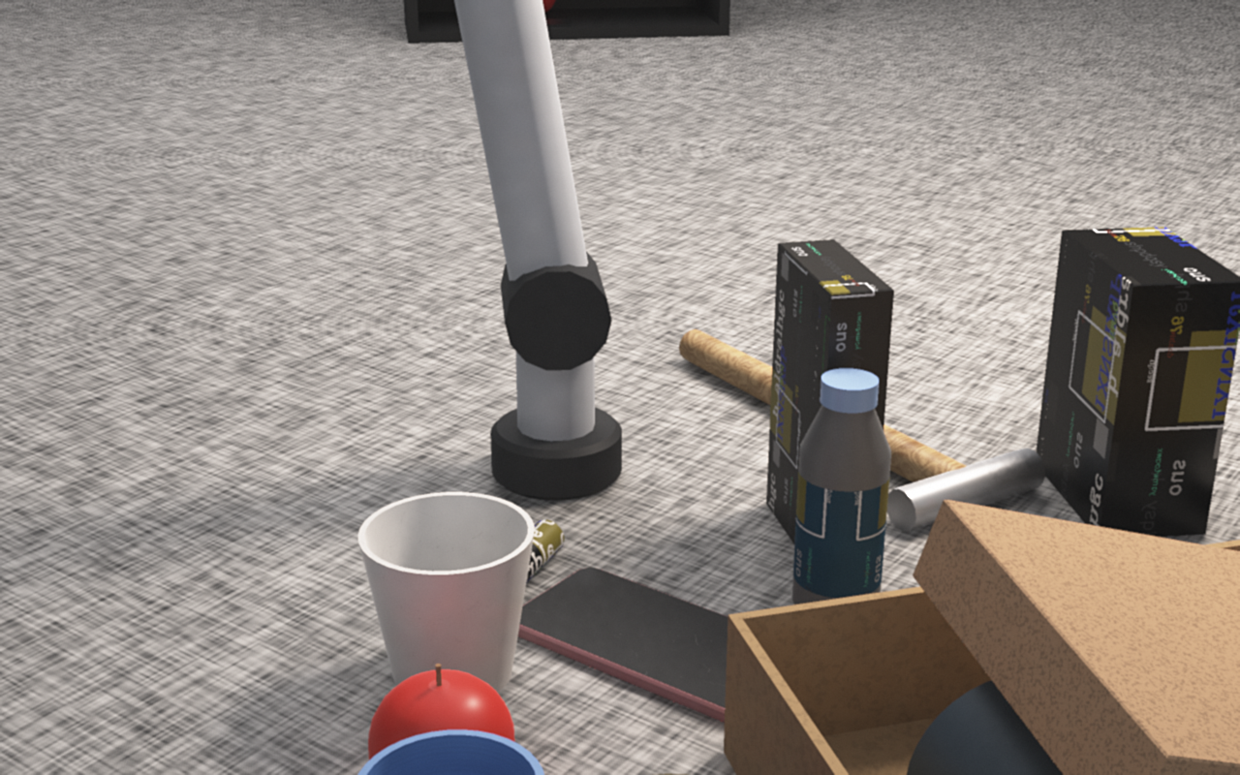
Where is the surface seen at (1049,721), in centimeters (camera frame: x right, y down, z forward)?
(15.7, 12.2, 56.8)

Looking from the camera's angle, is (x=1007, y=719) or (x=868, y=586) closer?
(x=1007, y=719)

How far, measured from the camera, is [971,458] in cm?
103.9

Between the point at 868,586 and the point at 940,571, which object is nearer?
the point at 940,571

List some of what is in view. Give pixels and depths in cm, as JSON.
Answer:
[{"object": "box", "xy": [1137, 379], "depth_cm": 89.4}, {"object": "cup", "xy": [450, 602], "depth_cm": 73.6}]

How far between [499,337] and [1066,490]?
0.476 meters

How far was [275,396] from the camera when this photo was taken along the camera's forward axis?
1.134m

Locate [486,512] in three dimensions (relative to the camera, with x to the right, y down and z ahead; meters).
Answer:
(-0.069, 0.065, 0.802)

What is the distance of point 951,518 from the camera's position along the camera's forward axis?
0.655m

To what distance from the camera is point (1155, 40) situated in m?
2.510

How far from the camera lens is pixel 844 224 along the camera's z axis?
1.544 m

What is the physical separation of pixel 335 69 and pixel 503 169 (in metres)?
1.435

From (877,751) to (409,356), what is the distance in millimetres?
590

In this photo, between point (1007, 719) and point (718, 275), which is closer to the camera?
point (1007, 719)

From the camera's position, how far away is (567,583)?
867 mm

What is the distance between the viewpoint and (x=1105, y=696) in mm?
541

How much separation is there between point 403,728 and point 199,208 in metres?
1.036

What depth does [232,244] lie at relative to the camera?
147.6 cm
